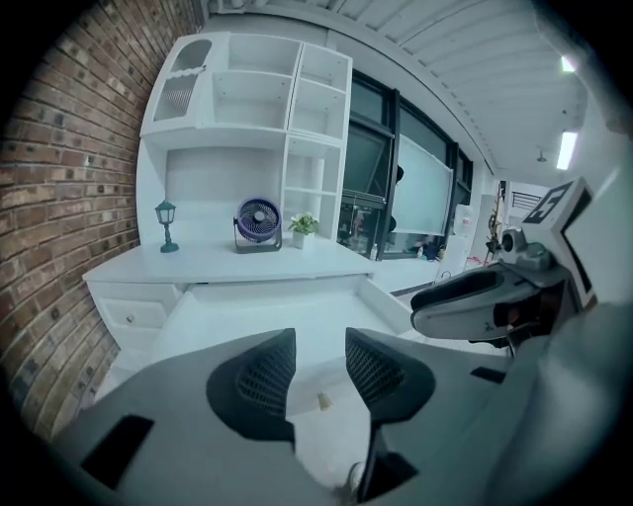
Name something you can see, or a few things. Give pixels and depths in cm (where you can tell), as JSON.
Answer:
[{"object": "drawer", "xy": [266, 317], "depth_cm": 37.8}, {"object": "small yellowish scrap", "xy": [323, 401]}]

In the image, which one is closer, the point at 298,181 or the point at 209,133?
the point at 209,133

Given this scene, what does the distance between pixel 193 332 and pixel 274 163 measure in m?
0.929

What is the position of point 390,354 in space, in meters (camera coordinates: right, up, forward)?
(0.035, -0.049, 0.062)

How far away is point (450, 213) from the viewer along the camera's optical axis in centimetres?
213.5

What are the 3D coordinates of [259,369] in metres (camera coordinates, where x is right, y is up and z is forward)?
(-0.032, -0.063, 0.067)

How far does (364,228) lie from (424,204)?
1119 millimetres

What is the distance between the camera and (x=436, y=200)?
198.1 cm

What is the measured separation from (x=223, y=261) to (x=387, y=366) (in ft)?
1.584

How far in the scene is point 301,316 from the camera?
1.323 feet

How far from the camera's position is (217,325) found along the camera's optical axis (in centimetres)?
31.3

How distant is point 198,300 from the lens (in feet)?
1.098

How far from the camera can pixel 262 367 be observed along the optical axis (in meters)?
0.070

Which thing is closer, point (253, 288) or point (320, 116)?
point (253, 288)

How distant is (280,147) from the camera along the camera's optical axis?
0.719 metres

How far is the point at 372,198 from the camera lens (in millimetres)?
1491

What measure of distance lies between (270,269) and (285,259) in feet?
0.301

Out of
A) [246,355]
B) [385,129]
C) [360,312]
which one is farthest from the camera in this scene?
[385,129]
